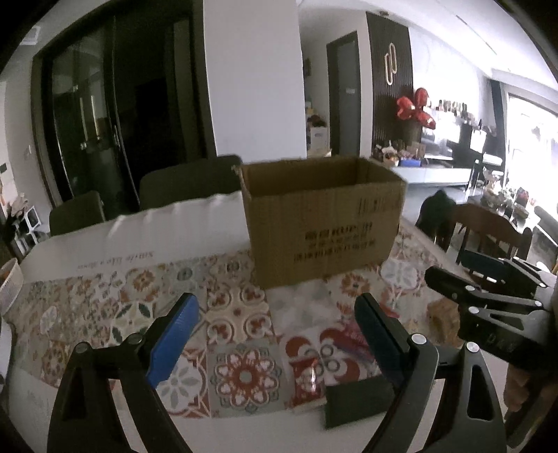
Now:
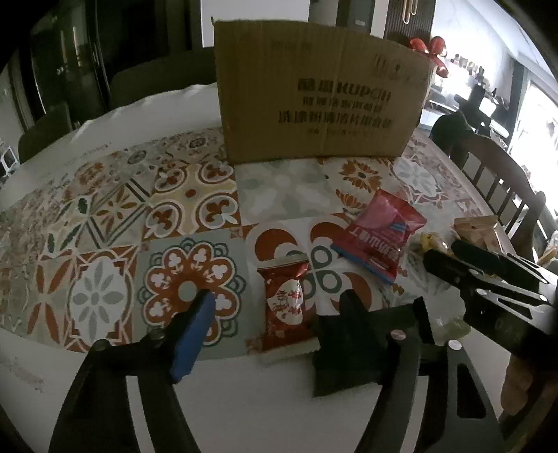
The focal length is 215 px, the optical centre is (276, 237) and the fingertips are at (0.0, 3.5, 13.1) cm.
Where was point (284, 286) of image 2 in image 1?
[304, 371]
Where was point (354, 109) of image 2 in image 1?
[345, 241]
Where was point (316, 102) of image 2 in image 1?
[318, 245]
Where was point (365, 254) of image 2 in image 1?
[355, 346]
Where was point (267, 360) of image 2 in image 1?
[297, 411]
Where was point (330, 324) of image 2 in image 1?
[333, 389]
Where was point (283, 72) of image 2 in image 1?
[294, 231]
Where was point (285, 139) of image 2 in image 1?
[299, 270]
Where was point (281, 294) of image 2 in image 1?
[303, 376]
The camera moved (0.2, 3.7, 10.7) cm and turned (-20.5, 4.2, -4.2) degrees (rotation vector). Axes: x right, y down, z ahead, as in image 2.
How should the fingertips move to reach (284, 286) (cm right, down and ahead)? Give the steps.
Same point in image 1: (304, 371)
Lens distortion: too large to triangulate
Estimated depth ≈ 12.5 cm
Right of the camera = (x − centre x) × depth ÷ focal length = (284 − 276) × 12.5 ÷ 215 = 0.5 cm
Down from the camera = (y − centre y) × depth ÷ focal length = (286 − 237) × 12.5 ÷ 215 = 2.8 cm
Offset = (right, down, depth) − fingertips = (0.5, 2.8, 12.5) − (0.0, 3.5, 13.1) = (0.5, -0.7, -0.6) cm
Between the fingers? yes
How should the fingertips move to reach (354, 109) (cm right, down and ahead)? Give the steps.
Same point in image 1: (345, 241)
Lens distortion: too large to triangulate
Estimated depth ≈ 17.9 cm
Right of the camera ≈ 7.8 cm
Down from the camera ≈ -12.9 cm
Offset = (right, down, depth) − fingertips = (7.8, -12.9, 17.9) − (0.0, 3.5, 13.1) = (7.8, -16.4, 4.8) cm
Between the fingers? no
